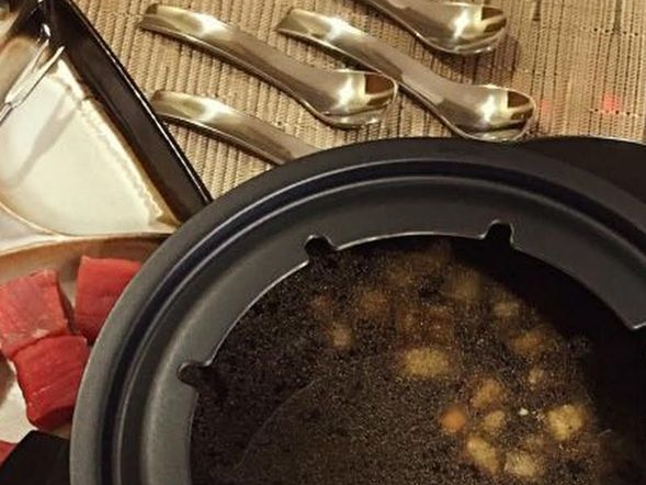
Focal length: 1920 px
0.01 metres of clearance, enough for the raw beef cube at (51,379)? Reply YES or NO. NO
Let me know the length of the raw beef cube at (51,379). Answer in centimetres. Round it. 4 centimetres
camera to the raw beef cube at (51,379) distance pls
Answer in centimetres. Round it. 73 centimetres
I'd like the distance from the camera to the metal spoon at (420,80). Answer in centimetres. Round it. 83 centimetres
